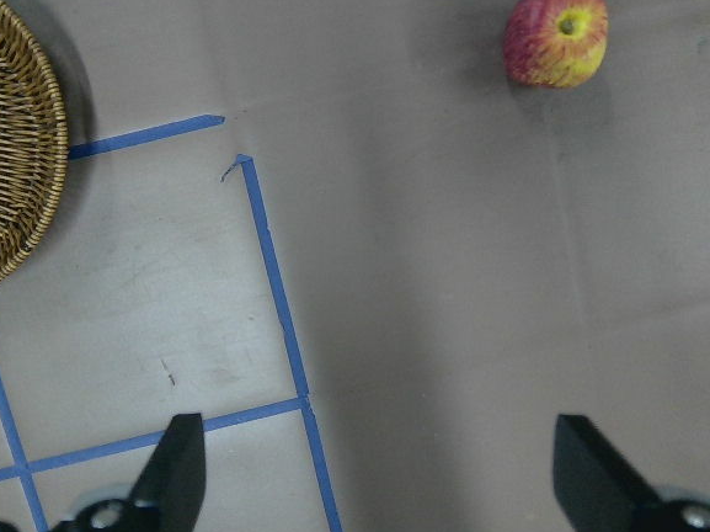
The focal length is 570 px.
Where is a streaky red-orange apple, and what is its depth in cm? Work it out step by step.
Position in the image: (558, 26)
Edge pixels: (505, 34), (607, 34)
Apparent span = 607 − 505 = 102 px
Actual span ≈ 6.5 cm
Depth = focal length × actual span / apparent span = 570 × 6.5 / 102 = 36.3 cm
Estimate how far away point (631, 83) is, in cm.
44.4
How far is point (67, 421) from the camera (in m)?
0.461
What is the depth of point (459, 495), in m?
0.485
